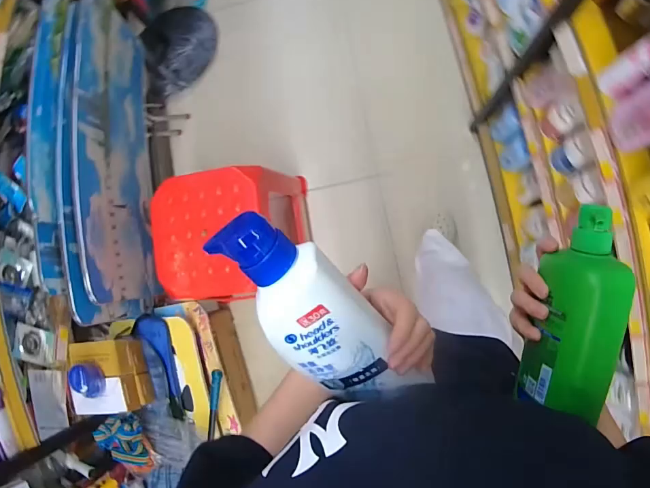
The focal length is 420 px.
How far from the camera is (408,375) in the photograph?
0.319 metres

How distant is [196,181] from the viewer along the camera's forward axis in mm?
946

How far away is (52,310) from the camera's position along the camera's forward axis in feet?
2.988

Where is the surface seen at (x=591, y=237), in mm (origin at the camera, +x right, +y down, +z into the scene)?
(204, -2, 275)

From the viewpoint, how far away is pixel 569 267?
0.281m

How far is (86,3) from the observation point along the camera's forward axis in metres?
0.792

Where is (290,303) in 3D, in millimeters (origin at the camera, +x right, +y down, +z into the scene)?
(-22, 38, 264)

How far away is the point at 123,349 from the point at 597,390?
3.208 feet

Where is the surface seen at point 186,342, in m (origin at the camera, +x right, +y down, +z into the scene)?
(-0.381, 0.264, 1.061)

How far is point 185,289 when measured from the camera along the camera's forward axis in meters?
0.927

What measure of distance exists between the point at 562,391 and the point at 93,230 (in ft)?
2.871

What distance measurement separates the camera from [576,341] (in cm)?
26.7

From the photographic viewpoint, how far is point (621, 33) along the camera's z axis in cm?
54.1

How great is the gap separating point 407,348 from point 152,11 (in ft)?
5.288

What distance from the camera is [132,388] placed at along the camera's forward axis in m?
0.911

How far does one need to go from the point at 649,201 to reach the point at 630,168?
6.3cm

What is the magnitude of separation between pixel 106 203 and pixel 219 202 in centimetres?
27.6
